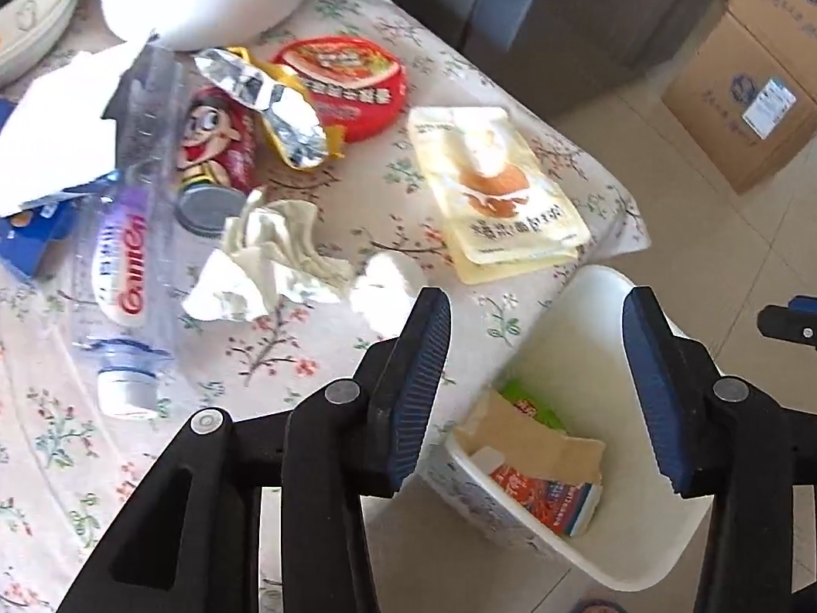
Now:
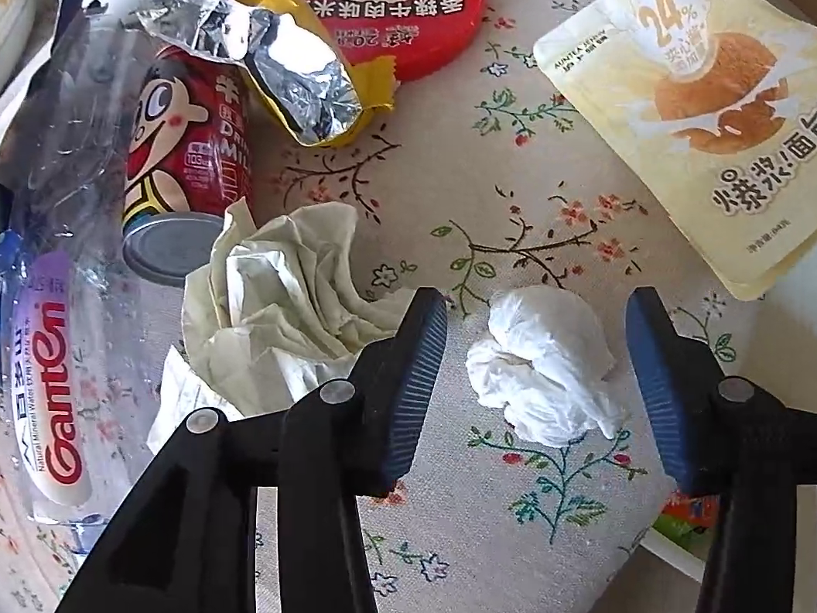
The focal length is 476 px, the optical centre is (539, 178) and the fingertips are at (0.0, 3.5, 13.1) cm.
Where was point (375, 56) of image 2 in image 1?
[331, 123]
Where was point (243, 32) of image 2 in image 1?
[268, 95]
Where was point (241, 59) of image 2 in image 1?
[263, 109]
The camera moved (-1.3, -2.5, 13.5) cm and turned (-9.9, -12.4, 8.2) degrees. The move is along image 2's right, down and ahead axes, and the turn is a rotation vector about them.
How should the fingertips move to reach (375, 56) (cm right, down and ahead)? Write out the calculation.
Same point in image 1: (331, 123)
Lens distortion: too large to triangulate
Estimated depth ≈ 19.5 cm
Right of the camera ≈ -7.2 cm
Down from the camera ≈ -5.3 cm
Offset = (right, down, depth) - fingertips = (-7.2, -5.3, 19.5) - (0.0, 3.5, 13.1) = (-7.2, -8.8, 6.4) cm
Between the fingers? no
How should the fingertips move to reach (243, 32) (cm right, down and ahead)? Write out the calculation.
Same point in image 1: (268, 95)
Lens distortion: noticeable, but triangulation still works here
Without the rotation = (268, 95) rotated by (9.9, 12.4, -8.2) degrees = (370, 50)
Parallax in x = 370 - 243 = 127 px
Pixels from centre = 370 - 539 = -169 px
Depth = (focal length × move right - pixels from centre × move ahead) / parallax = (476 × (-1.3) - (-169) × 13.5) / 127 = (-618.8 - (-2281.5)) / 127 = 1662.7 / 127 = 13.1 cm
Right of the camera ≈ -9.9 cm
Down from the camera ≈ -4.9 cm
Offset = (right, down, depth) - fingertips = (-9.9, -4.9, 13.1) - (0.0, 3.5, 13.1) = (-9.9, -8.4, 0.0) cm
Between the fingers? no
